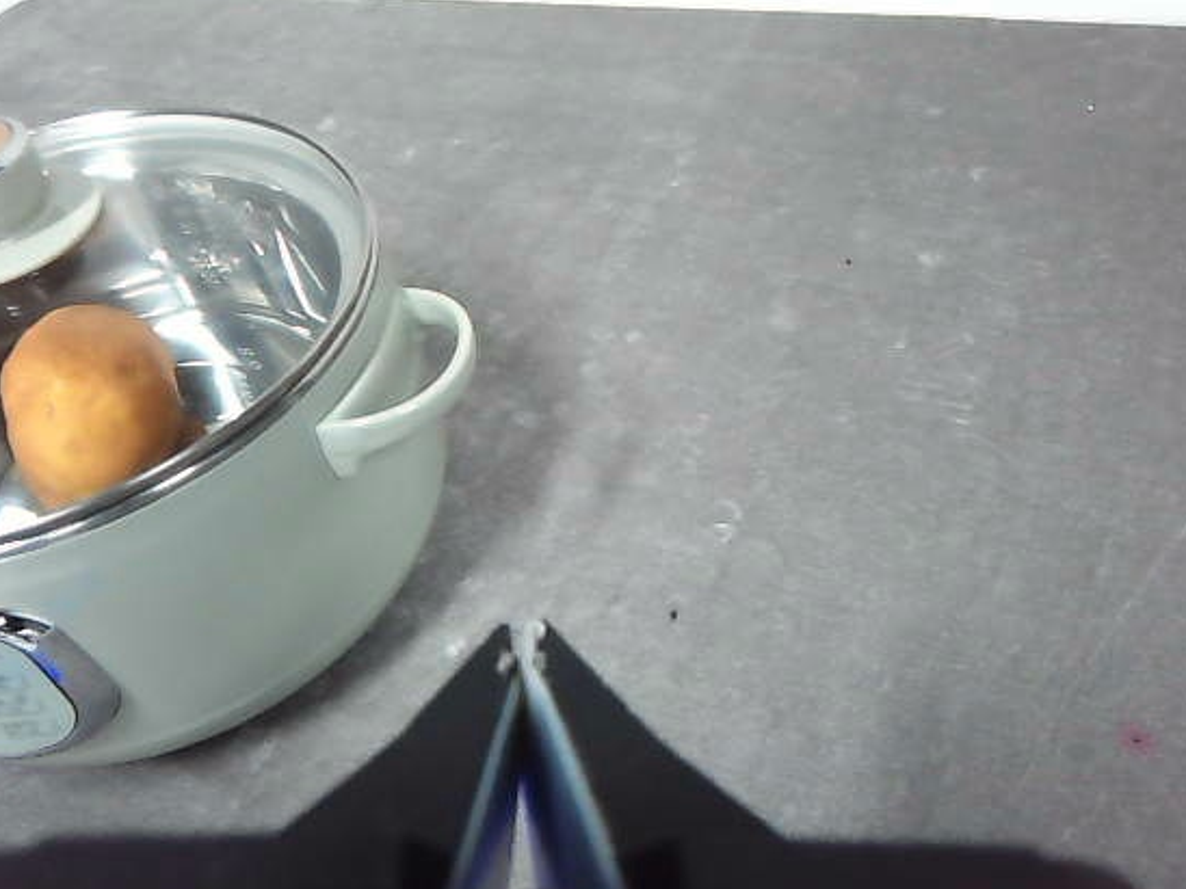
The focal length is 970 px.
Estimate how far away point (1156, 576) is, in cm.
36.4
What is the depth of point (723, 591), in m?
0.385
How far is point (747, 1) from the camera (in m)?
0.721
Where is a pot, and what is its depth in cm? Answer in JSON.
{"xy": [113, 626], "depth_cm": 29.0}
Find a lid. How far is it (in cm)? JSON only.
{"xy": [215, 226], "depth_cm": 41.8}
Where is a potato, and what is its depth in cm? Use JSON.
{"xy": [89, 392], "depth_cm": 35.0}
